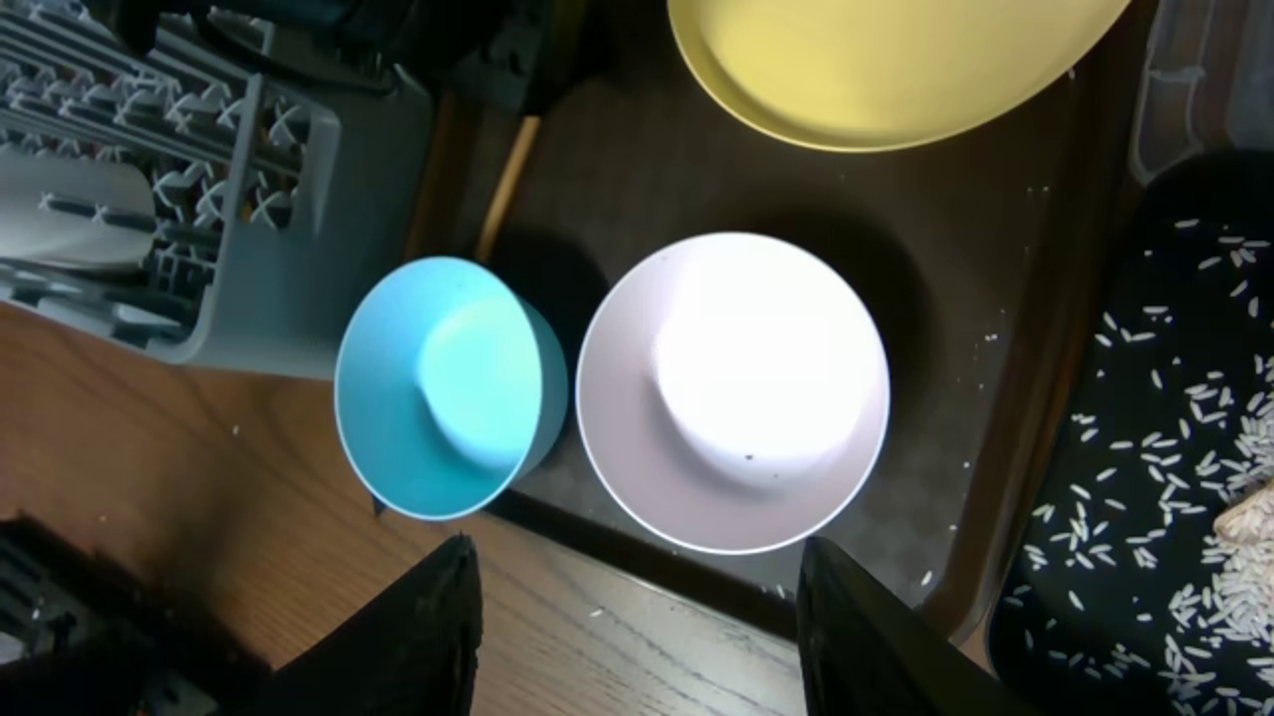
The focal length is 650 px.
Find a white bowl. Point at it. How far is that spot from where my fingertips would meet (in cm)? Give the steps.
Where the fingertips would meet: at (630, 592), depth ≈ 9.5 cm
White bowl: at (731, 380), depth ≈ 28.3 cm
Forward = object depth - fingertip depth = 28.3 - 9.5 = 18.8 cm
Right of the fingertips ≈ 4.4 cm
Down from the fingertips ≈ -2.4 cm
Straight-line distance = √(forward² + right² + down²) = √(18.8² + 4.4² + (-2.4)²) = 19.5 cm
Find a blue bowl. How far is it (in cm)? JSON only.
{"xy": [448, 360], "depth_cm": 34.7}
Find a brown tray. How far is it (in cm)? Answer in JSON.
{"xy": [958, 227], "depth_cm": 25.5}
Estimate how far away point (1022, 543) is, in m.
0.24
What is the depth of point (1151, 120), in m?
0.23
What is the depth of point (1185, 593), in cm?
21.9
